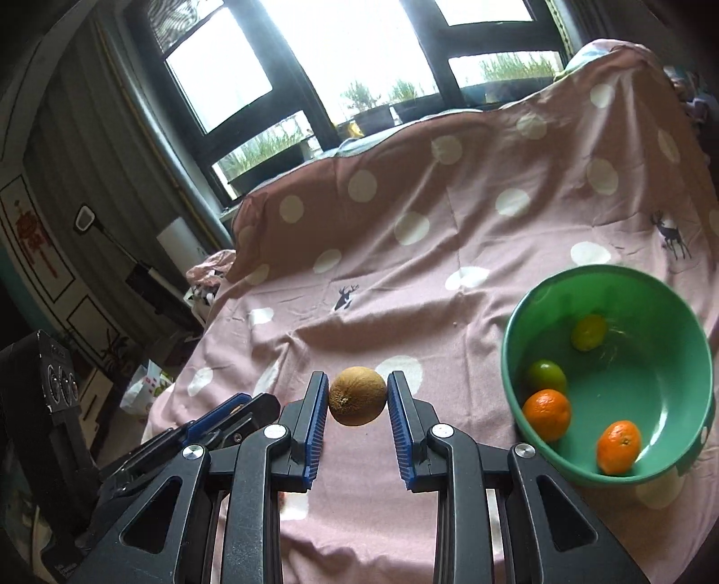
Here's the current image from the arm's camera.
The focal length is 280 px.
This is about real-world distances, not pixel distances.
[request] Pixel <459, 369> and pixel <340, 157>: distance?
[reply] approximately 49.5cm
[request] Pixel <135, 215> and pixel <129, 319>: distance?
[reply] approximately 96.5cm
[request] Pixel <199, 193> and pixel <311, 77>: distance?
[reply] approximately 71.8cm
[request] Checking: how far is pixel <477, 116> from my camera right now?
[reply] approximately 44.3cm
